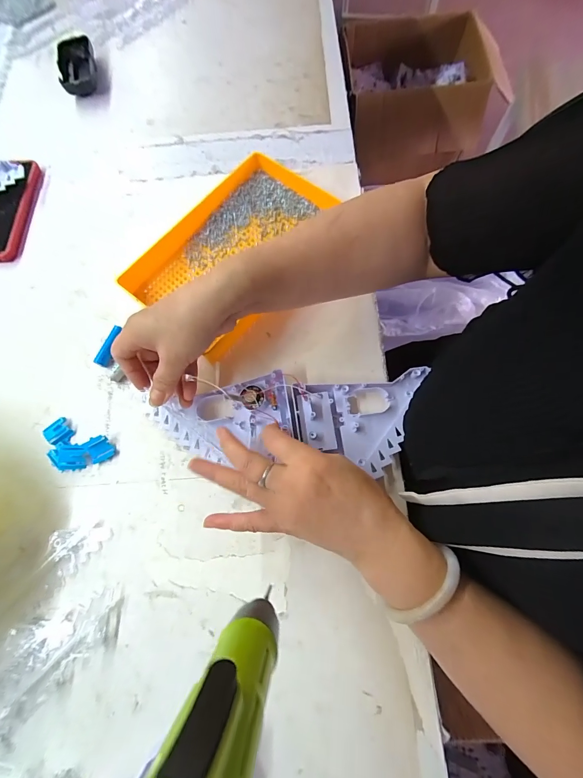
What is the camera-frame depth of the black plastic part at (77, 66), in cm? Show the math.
Edge pixels: (73, 36), (82, 97)
True span across the line of sight ~ 9.8 cm
Span in pixels = sqrt((82 - 73)**2 + (97 - 36)**2) = 62 px
Focal length ~ 330 px
Distance from the camera = focal length * true span / span in pixels = 330 * 9.8 / 62 = 52.2 cm
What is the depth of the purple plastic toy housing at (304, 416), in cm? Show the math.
Edge pixels: (149, 414), (408, 409)
True span across the line of sight ~ 26.6 cm
Span in pixels = sqrt((408 - 149)**2 + (414 - 409)**2) = 259 px
Distance from the camera = focal length * true span / span in pixels = 330 * 26.6 / 259 = 33.9 cm
